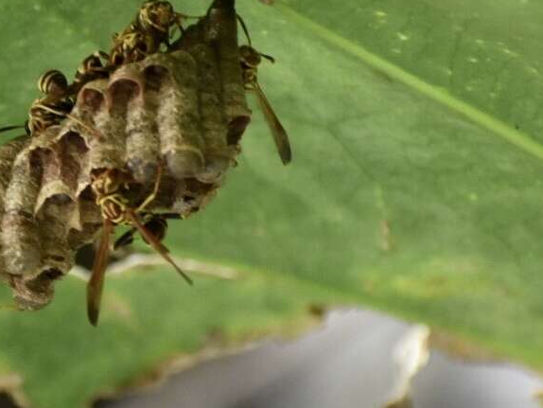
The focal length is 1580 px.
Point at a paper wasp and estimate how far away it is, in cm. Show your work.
Pixel: (120, 215)
Edges: (96, 323), (123, 172)
Apparent size = sqrt((123 - 96)**2 + (323 - 172)**2) = 153 px
True size ~ 1.4 cm
Depth = focal length * true size / apparent size = 1580 * 1.4 / 153 = 14.5 cm
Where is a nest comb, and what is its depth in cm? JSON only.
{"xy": [56, 177], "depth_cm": 14.9}
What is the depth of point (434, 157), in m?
0.169
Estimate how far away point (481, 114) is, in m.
0.157
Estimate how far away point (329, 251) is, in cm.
19.5
